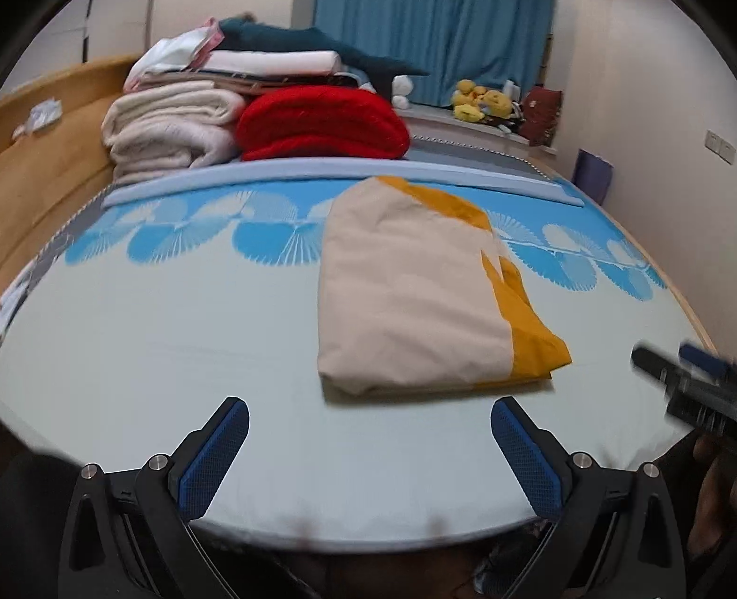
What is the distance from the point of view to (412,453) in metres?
0.262

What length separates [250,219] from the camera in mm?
578

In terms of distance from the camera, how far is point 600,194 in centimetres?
110.4

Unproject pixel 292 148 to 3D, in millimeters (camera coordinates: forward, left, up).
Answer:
(818, 240, 482)

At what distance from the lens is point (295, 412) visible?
0.286 metres

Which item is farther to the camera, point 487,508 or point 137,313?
point 137,313

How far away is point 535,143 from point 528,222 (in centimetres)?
94.8

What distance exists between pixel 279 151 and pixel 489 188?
0.685 m

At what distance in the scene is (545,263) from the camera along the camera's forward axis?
557mm

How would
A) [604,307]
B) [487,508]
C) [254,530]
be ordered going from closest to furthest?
[254,530]
[487,508]
[604,307]

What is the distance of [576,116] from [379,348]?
171.7cm

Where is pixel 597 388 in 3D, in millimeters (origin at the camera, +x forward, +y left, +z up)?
(326, -348, -130)

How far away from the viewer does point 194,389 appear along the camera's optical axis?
0.945ft

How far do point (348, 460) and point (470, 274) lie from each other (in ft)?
0.886

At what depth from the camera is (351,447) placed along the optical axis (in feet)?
0.862

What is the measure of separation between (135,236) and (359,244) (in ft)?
1.864

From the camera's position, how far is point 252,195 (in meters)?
0.667

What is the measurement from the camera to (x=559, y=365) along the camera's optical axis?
0.939 ft

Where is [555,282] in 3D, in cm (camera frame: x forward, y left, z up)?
(51.1, -38.5, 4.0)

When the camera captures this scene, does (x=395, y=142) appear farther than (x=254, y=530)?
Yes

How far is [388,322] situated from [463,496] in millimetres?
196

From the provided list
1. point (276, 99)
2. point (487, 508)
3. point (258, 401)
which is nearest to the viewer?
point (487, 508)
